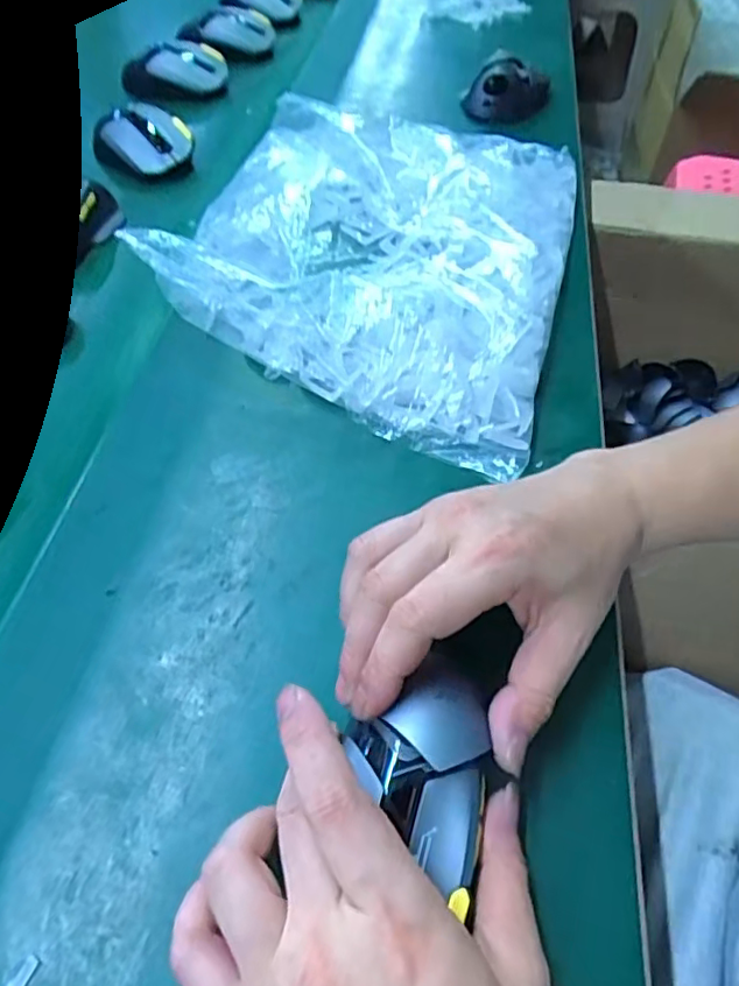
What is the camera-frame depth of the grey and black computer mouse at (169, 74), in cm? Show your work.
Edge pixels: (122, 72), (228, 71)
Real size across the view ≈ 12.9 cm
Size in the image = sqrt((228 - 122)^2 + (72 - 71)^2) = 106 px
Focal length ≈ 650 px
Depth = focal length * real size / size in the image = 650 * 12.9 / 106 = 79.1 cm
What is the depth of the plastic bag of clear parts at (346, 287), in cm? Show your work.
Edge pixels: (117, 234), (553, 319)
Real size across the view ≈ 34.0 cm
Size in the image = sqrt((553 - 117)^2 + (319 - 234)^2) = 444 px
Depth = focal length * real size / size in the image = 650 * 34.0 / 444 = 49.8 cm
